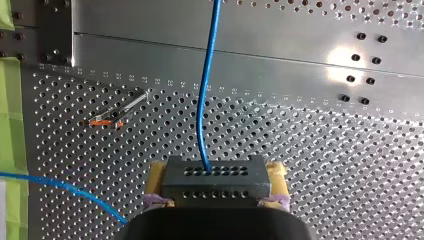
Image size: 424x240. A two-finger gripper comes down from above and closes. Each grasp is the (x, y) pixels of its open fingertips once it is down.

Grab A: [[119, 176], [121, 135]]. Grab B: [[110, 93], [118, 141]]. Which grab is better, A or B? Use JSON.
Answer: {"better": "B", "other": "misses"}

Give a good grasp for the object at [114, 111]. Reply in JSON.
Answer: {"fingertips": [[77, 112], [144, 119]]}

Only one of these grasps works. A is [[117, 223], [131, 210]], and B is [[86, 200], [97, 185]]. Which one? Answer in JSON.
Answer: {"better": "B", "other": "off_balance"}

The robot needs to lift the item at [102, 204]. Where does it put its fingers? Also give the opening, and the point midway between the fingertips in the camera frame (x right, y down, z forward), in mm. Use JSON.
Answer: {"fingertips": [[88, 201], [89, 182]], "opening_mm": 38, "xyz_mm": [-212, 109, 516]}

